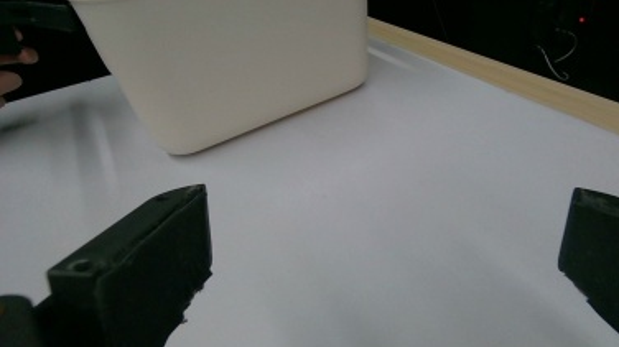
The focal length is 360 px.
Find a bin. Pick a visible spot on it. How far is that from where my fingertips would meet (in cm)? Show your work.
Where the fingertips would meet: at (376, 190), depth ≈ 11.2 cm
Bin: at (229, 46), depth ≈ 30.3 cm
Ahead = object depth - fingertip depth = 30.3 - 11.2 = 19.1 cm
Right of the fingertips ≈ -10.9 cm
Down from the fingertips ≈ -11.1 cm
Total distance = √(ahead² + right² + down²) = √(19.1² + (-10.9)² + (-11.1)²) = 24.6 cm
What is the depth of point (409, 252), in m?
0.242
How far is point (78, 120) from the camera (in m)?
0.431
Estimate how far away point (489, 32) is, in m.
1.264
